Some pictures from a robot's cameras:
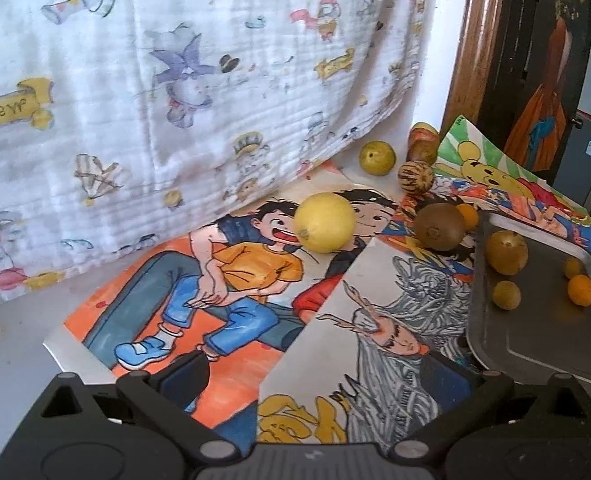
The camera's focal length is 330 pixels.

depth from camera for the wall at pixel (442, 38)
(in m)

0.577 meters, roughly.

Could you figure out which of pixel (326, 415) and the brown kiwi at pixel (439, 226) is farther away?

the brown kiwi at pixel (439, 226)

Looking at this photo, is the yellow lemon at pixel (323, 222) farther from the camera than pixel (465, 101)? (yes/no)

No

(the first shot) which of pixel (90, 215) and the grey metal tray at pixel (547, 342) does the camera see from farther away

It's the grey metal tray at pixel (547, 342).

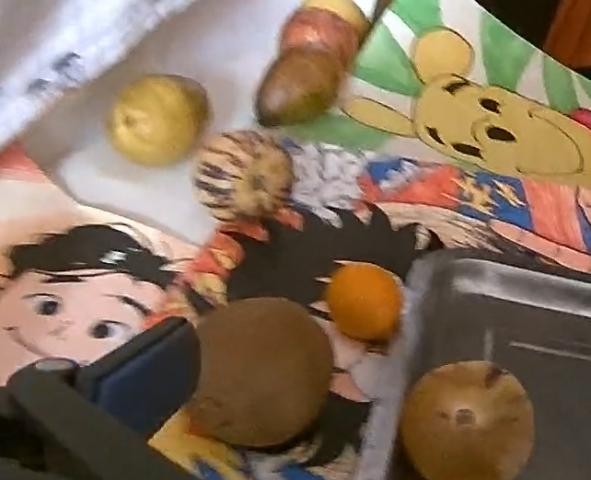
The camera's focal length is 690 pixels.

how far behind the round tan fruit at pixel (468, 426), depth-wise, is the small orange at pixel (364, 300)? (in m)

The gap is 0.069 meters.

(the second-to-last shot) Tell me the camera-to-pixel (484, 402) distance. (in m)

About 0.068 meters from the camera.

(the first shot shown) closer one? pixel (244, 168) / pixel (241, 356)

Going with pixel (241, 356).

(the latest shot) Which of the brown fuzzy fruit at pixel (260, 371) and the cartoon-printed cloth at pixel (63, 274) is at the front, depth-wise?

Closer: the brown fuzzy fruit

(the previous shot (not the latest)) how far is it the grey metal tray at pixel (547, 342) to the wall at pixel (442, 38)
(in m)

Roughly 0.648 meters in a straight line.

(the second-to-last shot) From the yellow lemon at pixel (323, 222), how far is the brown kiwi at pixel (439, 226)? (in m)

0.124 meters

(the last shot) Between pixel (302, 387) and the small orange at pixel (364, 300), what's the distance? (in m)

Straight line: 0.069 meters.

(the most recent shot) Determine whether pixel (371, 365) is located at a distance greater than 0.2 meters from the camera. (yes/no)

Yes

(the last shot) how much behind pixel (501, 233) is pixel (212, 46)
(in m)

by 0.120 meters

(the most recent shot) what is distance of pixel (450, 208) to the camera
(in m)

It's about 0.398 meters away.

